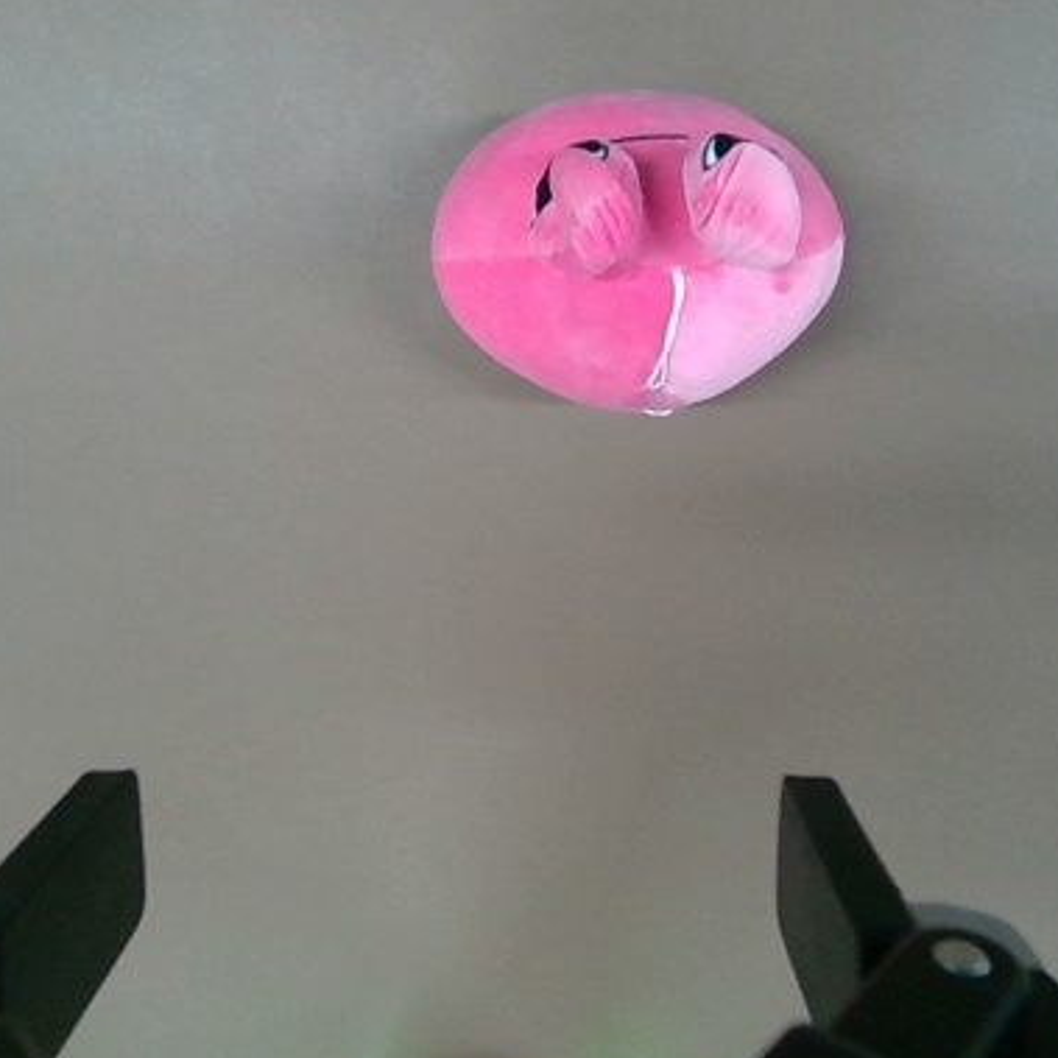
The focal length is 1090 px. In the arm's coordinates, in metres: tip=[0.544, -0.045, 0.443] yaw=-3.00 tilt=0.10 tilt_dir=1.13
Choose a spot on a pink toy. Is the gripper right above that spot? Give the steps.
Pink toy: pixel (635, 244)
Spot straight below the gripper: (554, 405)
Error right in the picture ≈ 0.039 m
Error up in the picture ≈ 0.088 m
Picture right, in the arm's axes = (cos(yaw), sin(yaw)) = (cos(-3.00), sin(-3.00)) = (-0.990, -0.141)
Picture up, in the arm's axes = (-sin(yaw), cos(yaw)) = (0.141, -0.990)
Move = error right · picture right + error up · picture up = 0.039 · (-0.990, -0.141) + 0.088 · (0.141, -0.990) = (-0.026, -0.093) m
New position = tip + move = (0.544, -0.045) + (-0.026, -0.093) = (0.518, -0.138) m
Length of the move = √((-0.026)² + (-0.093)²) = 0.097 m
Lined up (within 0.02 m)? 0.097 ≥ 0.02, so no
